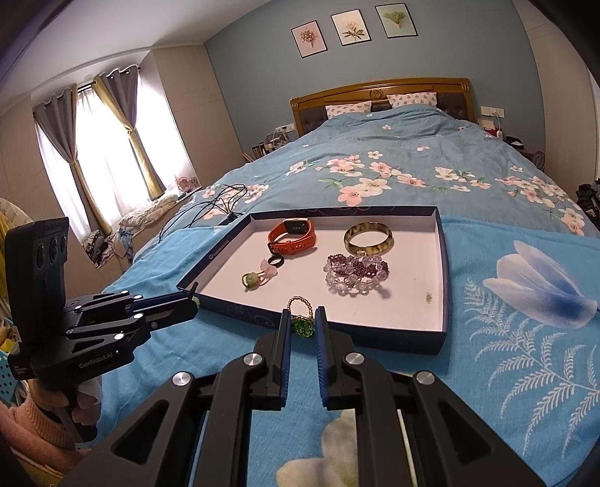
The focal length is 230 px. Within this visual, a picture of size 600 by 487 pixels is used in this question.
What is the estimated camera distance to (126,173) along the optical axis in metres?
1.840

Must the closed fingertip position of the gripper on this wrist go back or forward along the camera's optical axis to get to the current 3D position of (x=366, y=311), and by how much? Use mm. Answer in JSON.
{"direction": "forward", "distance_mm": 72}

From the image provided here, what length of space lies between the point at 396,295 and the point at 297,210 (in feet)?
0.666

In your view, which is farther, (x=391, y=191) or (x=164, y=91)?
(x=164, y=91)

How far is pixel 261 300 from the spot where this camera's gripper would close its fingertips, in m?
0.132

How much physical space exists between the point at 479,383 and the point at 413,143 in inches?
46.31

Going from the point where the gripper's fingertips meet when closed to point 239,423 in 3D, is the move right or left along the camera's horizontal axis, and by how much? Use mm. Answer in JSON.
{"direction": "left", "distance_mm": 17}

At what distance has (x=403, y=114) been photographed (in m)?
1.403

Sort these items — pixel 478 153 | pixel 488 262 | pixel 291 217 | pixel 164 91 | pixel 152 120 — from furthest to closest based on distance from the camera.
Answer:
pixel 152 120, pixel 164 91, pixel 478 153, pixel 291 217, pixel 488 262

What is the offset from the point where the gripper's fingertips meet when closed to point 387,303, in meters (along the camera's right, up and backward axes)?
(0.079, -0.004, -0.072)

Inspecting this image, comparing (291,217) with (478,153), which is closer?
(291,217)

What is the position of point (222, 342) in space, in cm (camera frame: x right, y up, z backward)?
(-8.1, -8.6, -21.6)

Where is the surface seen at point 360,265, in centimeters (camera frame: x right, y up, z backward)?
(6.3, -0.6, -24.0)

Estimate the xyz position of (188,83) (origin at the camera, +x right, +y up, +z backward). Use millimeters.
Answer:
(-1314, 2052, -1849)

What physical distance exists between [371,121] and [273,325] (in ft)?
5.964

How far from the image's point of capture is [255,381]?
69 millimetres

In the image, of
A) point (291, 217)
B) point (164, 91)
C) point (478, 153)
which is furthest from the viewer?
point (164, 91)

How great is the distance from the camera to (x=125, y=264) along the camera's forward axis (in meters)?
1.646

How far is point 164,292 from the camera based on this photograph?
0.321 m

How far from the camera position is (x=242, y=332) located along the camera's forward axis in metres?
0.222

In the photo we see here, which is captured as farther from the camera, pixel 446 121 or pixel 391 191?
pixel 446 121

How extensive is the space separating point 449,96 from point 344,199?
1.864m

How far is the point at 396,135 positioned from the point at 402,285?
51.74 inches

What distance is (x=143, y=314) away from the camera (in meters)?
0.135

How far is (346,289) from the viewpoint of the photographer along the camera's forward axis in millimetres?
230

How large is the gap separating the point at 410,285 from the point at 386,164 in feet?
2.234

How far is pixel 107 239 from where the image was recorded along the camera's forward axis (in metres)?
1.588
